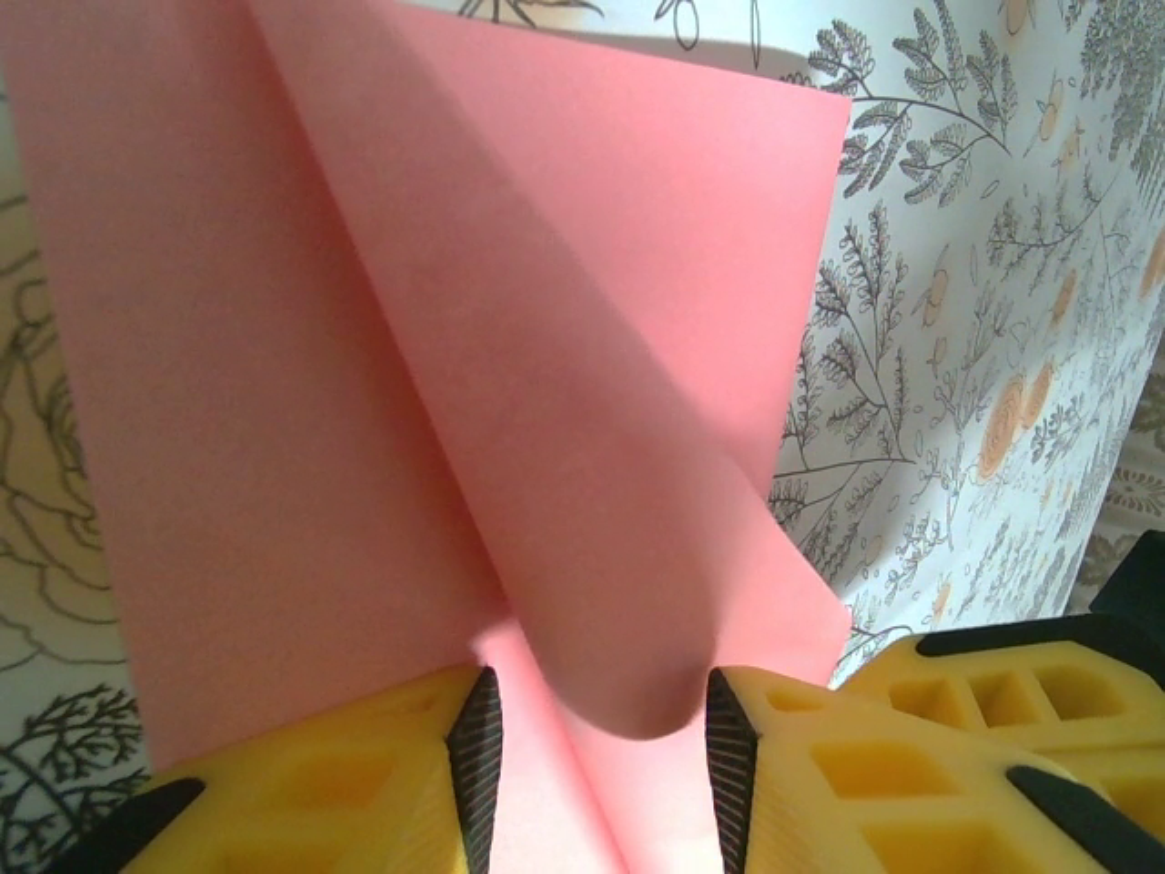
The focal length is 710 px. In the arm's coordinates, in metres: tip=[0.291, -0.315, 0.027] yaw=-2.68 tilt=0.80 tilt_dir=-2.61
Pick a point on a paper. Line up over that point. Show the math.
Paper: pixel (579, 241)
Going straight down, the gripper lands at: (569, 675)
Error right in the picture ~ 0.007 m
Error up in the picture ~ 0.057 m
Picture right, in the arm's axes = (cos(yaw), sin(yaw)) = (cos(-2.68), sin(-2.68)) = (-0.895, -0.445)
Picture up, in the arm's axes = (-sin(yaw), cos(yaw)) = (0.445, -0.895)
Move = error right * picture right + error up * picture up = 0.007 * (-0.895, -0.445) + 0.057 * (0.445, -0.895) = (0.019, -0.054) m
New position = tip + move = (0.291, -0.315) + (0.019, -0.054) = (0.310, -0.369) m
Length of the move = sqrt(0.019**2 + (-0.054)**2) = 0.057 m
Lined up already (within 0.02 m)? 0.057 >= 0.02, so no
